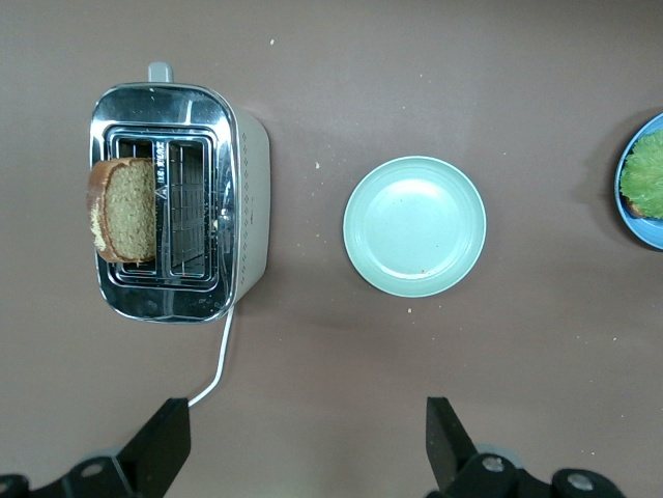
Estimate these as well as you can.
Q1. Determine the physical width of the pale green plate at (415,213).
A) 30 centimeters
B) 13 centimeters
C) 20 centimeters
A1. C)

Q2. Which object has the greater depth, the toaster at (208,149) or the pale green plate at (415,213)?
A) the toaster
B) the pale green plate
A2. B)

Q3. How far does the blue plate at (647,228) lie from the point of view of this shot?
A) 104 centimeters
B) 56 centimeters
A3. B)

